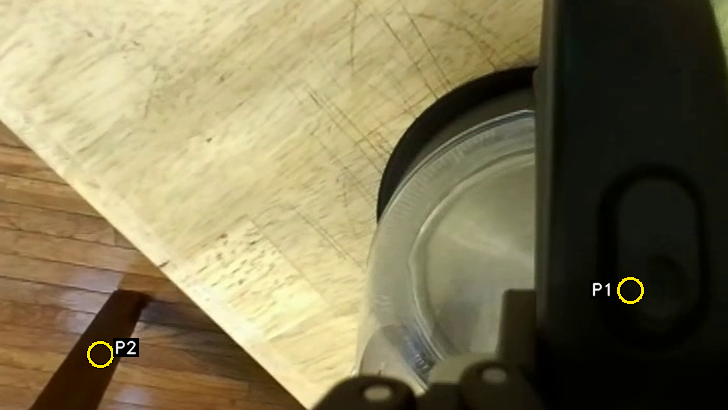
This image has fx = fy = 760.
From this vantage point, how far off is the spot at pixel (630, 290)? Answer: Approximately 12.8 cm.
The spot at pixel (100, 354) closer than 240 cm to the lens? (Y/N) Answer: Y.
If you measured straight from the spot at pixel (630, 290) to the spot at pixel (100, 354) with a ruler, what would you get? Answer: Approximately 141.5 cm.
